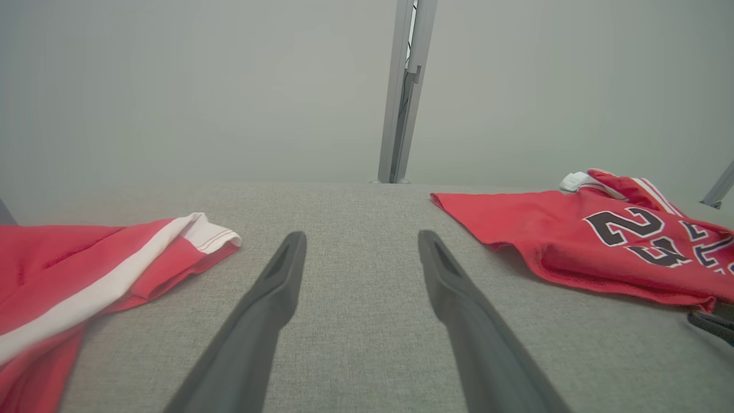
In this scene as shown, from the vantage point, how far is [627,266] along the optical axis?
226 millimetres

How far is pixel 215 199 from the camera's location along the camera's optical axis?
1.116 feet

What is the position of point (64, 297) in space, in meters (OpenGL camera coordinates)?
(-0.195, -0.051, -0.173)

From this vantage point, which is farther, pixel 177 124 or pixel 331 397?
pixel 177 124

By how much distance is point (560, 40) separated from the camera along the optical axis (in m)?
0.568

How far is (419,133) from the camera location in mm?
670

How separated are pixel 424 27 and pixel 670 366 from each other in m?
0.612

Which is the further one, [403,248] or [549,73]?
[549,73]

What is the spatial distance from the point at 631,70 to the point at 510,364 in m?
0.874

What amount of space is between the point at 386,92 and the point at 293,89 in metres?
0.196

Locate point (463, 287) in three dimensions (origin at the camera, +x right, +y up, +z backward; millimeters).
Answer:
(27, -19, -77)

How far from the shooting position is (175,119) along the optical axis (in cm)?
59.8

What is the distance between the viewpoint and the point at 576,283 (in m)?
0.233

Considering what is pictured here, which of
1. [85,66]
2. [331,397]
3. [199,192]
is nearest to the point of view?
[331,397]

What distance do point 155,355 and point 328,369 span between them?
10.6cm

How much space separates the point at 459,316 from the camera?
0.072 meters

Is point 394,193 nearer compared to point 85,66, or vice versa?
point 394,193

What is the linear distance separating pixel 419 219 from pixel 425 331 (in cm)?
14.8

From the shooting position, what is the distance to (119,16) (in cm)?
48.7

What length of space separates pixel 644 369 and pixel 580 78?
0.670 meters

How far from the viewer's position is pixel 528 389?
0.173 ft

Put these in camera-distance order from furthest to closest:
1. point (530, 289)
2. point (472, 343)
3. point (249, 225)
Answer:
1. point (249, 225)
2. point (530, 289)
3. point (472, 343)

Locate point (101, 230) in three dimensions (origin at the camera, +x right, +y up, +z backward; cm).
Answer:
(-22.1, -1.0, -22.8)
